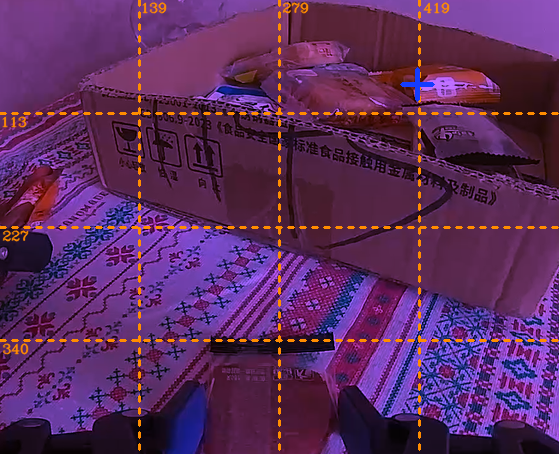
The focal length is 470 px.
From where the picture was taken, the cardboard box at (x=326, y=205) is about 0.201 m away.
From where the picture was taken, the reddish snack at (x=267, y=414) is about 0.138 m away.
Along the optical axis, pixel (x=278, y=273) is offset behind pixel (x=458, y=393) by 0.054 m.
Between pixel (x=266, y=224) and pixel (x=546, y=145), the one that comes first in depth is pixel (x=266, y=224).
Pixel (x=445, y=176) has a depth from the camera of 0.167 m.
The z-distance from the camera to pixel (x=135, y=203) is 0.265 m.
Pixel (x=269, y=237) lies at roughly 0.230 m from the camera.
